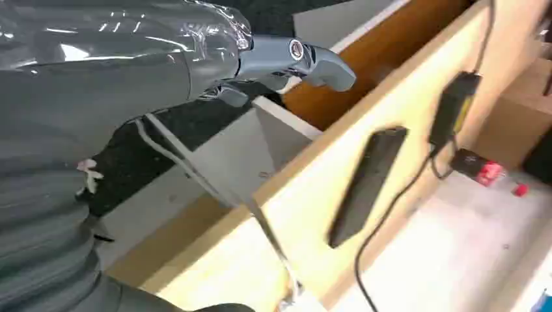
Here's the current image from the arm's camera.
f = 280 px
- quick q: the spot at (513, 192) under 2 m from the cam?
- Yes
